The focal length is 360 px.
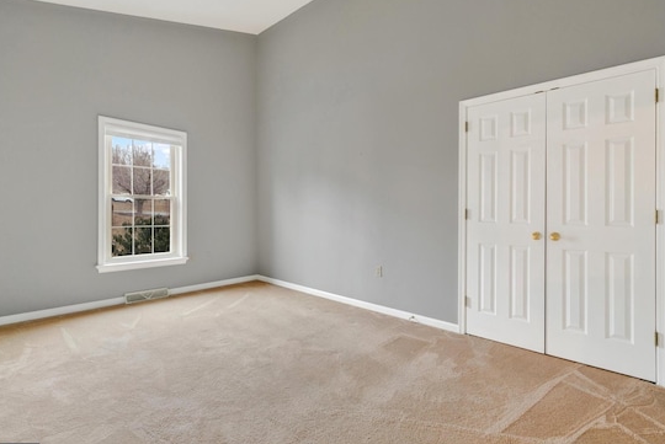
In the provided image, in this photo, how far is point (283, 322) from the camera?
3867 millimetres

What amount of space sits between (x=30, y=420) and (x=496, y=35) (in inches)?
169

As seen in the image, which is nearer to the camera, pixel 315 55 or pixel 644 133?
pixel 644 133

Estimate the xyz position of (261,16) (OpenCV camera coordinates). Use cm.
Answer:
(-98, -288, 503)

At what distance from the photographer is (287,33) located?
17.0ft

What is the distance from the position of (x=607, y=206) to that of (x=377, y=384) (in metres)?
2.10

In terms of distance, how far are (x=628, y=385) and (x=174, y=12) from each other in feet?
19.3

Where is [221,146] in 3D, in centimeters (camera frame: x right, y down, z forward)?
(-165, -113, 548)

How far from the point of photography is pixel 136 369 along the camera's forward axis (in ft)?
9.37

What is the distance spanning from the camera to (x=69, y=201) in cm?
426

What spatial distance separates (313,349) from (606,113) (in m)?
2.92

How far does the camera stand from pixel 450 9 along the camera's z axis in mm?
3385

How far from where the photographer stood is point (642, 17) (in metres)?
2.37

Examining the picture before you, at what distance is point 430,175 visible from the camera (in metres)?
3.63

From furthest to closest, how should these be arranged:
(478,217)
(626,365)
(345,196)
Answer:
(345,196)
(478,217)
(626,365)

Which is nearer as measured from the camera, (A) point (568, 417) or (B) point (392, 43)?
(A) point (568, 417)

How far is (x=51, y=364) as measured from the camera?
297 cm

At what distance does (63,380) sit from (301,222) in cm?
306

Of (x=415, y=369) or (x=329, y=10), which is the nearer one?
(x=415, y=369)

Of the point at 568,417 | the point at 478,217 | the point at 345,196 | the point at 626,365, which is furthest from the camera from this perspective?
the point at 345,196

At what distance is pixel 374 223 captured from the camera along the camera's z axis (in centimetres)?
417

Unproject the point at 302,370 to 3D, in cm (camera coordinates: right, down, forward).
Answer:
(-22, 110, 277)

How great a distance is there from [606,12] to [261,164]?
178 inches
